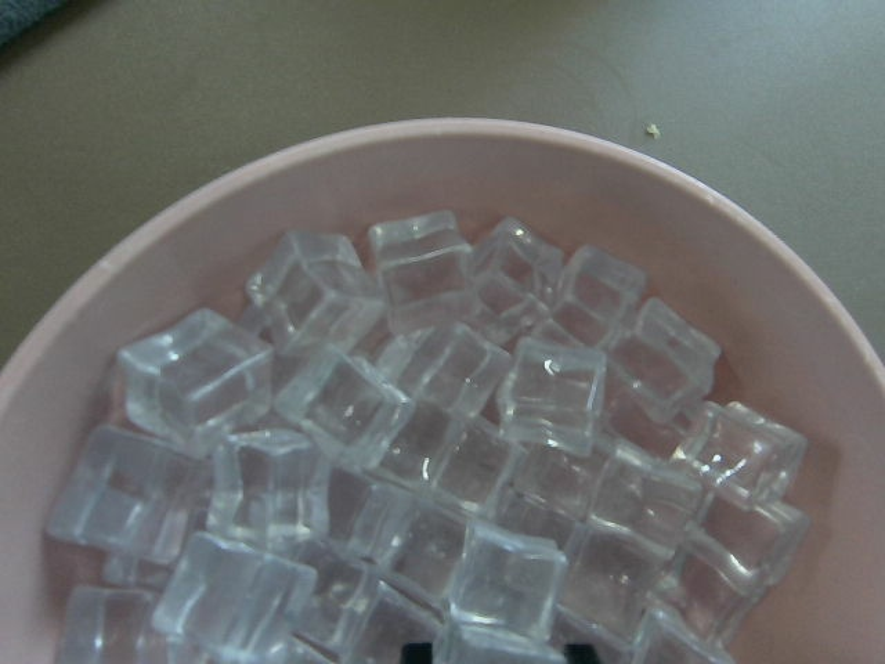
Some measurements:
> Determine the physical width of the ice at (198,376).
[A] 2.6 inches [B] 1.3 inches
[B]
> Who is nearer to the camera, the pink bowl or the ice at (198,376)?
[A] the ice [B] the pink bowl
[A]
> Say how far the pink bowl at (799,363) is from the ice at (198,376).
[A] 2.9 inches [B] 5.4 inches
[B]
